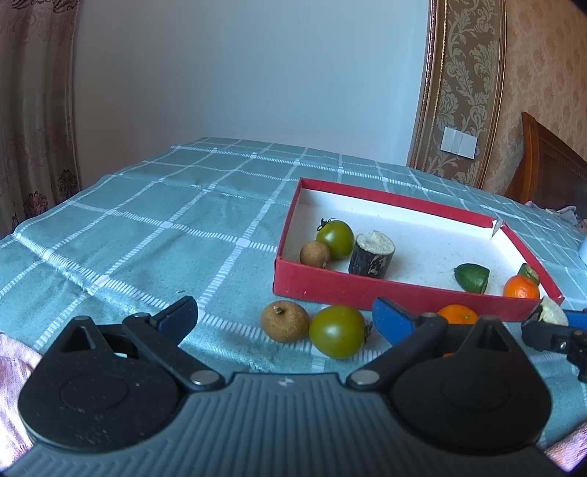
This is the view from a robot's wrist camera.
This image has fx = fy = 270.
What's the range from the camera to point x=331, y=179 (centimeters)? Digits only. 47
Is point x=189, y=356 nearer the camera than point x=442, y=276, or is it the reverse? point x=189, y=356
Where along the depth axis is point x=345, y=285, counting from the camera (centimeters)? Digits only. 18
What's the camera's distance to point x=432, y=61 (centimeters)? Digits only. 66
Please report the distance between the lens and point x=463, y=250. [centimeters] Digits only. 30
